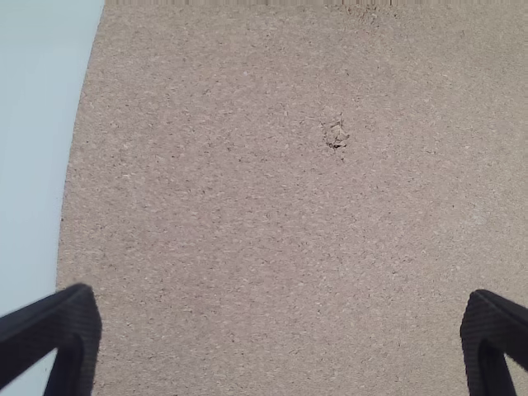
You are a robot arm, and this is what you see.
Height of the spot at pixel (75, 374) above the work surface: 11 cm.
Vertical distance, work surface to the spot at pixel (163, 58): 0 cm.
